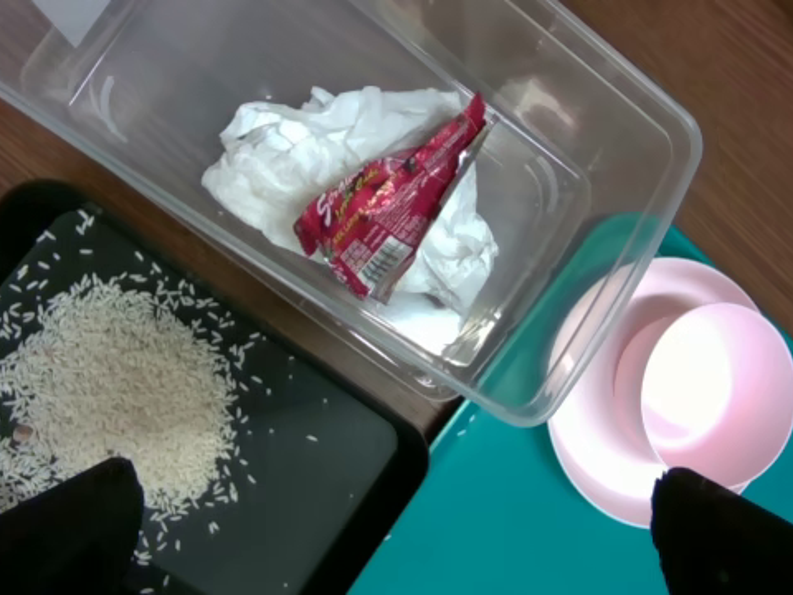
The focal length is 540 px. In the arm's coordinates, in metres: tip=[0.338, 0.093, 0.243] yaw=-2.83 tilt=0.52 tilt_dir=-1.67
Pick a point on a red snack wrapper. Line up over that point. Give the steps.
Red snack wrapper: at (367, 222)
Going straight down, the gripper lands at: (308, 359)
Gap right in the image ≈ 0.028 m
Gap up in the image ≈ 0.080 m
Image right, in the arm's axes = (cos(yaw), sin(yaw)) = (cos(-2.83), sin(-2.83)) = (-0.952, -0.307)
Image up, in the arm's axes = (-sin(yaw), cos(yaw)) = (0.307, -0.952)
Move = gap right × image right + gap up × image up = 0.028 × (-0.952, -0.307) + 0.080 × (0.307, -0.952) = (-0.002, -0.085) m
New position = tip + move = (0.338, 0.093) + (-0.002, -0.085) = (0.336, 0.008) m
Length of the move = √((-0.002)² + (-0.085)²) = 0.085 m
Lined up before the move (within 0.02 m)? 0.085 ≥ 0.02, so no
